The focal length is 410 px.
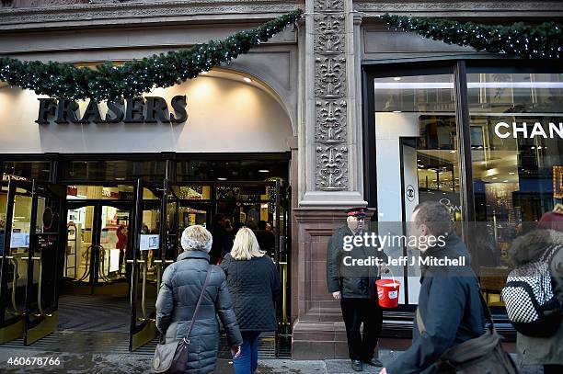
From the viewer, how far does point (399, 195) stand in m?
7.24

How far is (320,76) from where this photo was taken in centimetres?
635

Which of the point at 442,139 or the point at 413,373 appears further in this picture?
the point at 442,139

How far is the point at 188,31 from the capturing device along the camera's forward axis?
7070mm

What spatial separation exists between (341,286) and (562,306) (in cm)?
255

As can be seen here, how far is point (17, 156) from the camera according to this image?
791 centimetres

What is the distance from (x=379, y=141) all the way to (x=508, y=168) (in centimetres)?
224

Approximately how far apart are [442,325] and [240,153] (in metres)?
5.73

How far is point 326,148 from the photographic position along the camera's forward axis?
243 inches

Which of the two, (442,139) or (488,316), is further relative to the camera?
(442,139)

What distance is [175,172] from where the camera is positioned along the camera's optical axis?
25.0ft

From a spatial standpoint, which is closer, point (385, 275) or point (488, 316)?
point (488, 316)

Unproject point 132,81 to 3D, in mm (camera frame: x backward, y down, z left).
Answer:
(-6133, -1565, 2197)

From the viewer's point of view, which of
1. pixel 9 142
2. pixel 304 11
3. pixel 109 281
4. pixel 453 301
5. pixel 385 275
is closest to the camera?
pixel 453 301

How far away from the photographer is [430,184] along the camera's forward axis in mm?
7285

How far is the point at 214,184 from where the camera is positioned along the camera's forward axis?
695 cm

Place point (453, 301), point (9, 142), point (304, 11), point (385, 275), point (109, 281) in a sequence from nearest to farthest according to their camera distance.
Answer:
point (453, 301)
point (385, 275)
point (304, 11)
point (9, 142)
point (109, 281)

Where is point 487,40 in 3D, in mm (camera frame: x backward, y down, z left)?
(-6012, -2121, -2981)

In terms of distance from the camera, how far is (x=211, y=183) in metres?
6.91

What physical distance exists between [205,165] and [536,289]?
18.8 feet

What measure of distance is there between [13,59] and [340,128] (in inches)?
209

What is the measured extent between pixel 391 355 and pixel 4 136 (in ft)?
26.1

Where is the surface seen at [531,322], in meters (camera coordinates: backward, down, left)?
(-3.14, 1.02, -1.89)
